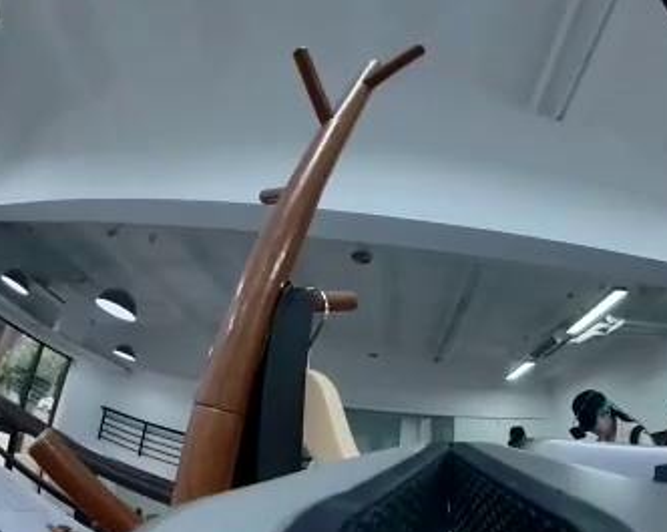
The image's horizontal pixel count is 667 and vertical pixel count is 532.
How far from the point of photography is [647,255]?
0.972 metres

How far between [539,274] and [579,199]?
208.7 centimetres

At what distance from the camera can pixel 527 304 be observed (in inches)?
132.78

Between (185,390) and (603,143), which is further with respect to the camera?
(185,390)

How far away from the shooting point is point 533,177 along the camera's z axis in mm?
1359

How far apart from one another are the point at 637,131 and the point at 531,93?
931mm

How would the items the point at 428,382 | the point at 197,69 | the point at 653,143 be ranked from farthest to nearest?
the point at 428,382 > the point at 197,69 > the point at 653,143

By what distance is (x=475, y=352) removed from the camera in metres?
4.533

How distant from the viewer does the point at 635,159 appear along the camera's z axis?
1.409m

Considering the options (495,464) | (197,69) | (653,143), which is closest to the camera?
(495,464)

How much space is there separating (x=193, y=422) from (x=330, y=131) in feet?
0.896

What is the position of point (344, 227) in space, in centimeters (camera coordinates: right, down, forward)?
(4.7, -17.3, 140.5)

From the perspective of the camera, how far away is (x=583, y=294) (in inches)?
116.20

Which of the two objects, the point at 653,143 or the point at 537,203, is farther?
the point at 653,143

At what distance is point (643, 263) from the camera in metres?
0.992

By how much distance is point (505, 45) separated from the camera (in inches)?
63.03

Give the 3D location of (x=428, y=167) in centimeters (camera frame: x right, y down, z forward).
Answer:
(46.0, -51.3, 146.9)

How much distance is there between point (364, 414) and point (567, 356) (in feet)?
12.061

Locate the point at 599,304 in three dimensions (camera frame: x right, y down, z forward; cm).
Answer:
(286.8, 37.6, 244.0)

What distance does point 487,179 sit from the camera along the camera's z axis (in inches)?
54.14

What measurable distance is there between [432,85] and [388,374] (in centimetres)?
430.9

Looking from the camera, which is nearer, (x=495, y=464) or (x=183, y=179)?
(x=495, y=464)

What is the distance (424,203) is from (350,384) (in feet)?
13.858
